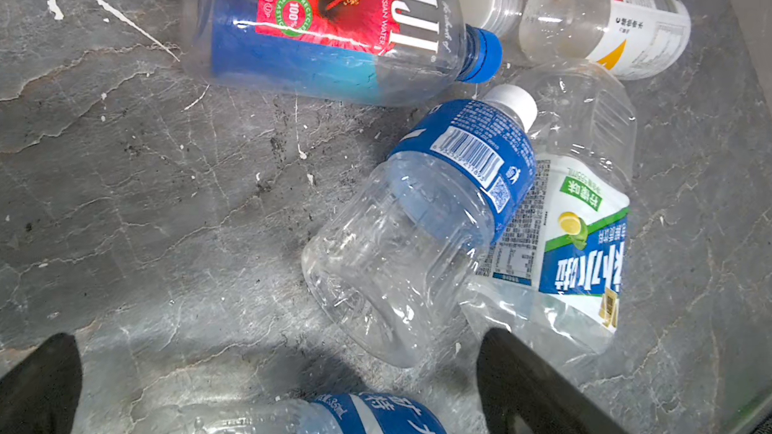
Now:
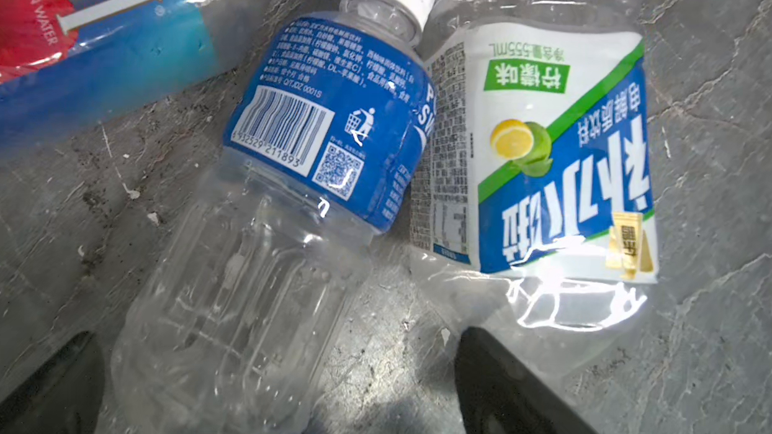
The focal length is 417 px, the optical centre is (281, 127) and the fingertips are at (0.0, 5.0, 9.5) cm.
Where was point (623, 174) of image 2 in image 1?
[613, 268]
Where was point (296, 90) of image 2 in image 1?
[483, 139]
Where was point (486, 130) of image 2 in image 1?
[557, 213]
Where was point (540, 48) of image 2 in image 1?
[591, 182]
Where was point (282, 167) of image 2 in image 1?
[472, 178]
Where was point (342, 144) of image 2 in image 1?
[504, 181]
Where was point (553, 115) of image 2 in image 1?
[591, 220]
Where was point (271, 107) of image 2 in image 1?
[465, 141]
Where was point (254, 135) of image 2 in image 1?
[454, 153]
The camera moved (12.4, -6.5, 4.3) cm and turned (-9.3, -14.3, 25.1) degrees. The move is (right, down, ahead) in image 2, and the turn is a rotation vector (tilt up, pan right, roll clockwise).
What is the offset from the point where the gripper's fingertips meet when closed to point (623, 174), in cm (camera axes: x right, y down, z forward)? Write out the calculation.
Match in image 1: (613, 268)
Lens distortion: small
With the camera's turn undone = (613, 268) rotated by (9.3, 14.3, -25.1) degrees = (846, 7)
Parallax in x = 846 - 623 = 223 px
Pixels from centre = 846 - 281 = 565 px
Depth = (focal length * move right - pixels from centre * move ahead) / parallax = (417 * 12.4 - 565 * 4.3) / 223 = (5170.8 - 2429.5) / 223 = 2741.3 / 223 = 12.3 cm
Right of the camera = (x - centre x) * depth / focal length = (623 - 281) * 12.3 / 417 = 10.1 cm
Down from the camera = (y - centre y) * depth / focal length = (174 - 127) * 12.3 / 417 = 1.4 cm
From the fingertips = (right, down, depth) - fingertips = (10.1, 1.4, 12.3) - (0.0, 5.0, 9.5) = (10.1, -3.6, 2.8) cm
Would the fingertips close on that exact spot? no
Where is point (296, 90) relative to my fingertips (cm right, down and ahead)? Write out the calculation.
Match in image 1: (483, 139)
Lens distortion: small
With the camera's turn undone = (483, 139) rotated by (9.3, 14.3, -25.1) degrees = (604, -62)
Parallax in x = 604 - 296 = 308 px
Pixels from centre = 604 - 281 = 323 px
Depth = (focal length * move right - pixels from centre * move ahead) / parallax = (417 * 12.4 - 323 * 4.3) / 308 = (5170.8 - 1388.9) / 308 = 3781.9 / 308 = 12.3 cm
Right of the camera = (x - centre x) * depth / focal length = (296 - 281) * 12.3 / 417 = 0.4 cm
Down from the camera = (y - centre y) * depth / focal length = (90 - 127) * 12.3 / 417 = -1.1 cm
From the fingertips = (right, down, depth) - fingertips = (0.4, -1.1, 12.3) - (0.0, 5.0, 9.5) = (0.4, -6.1, 2.8) cm
Would the fingertips close on that exact spot? no
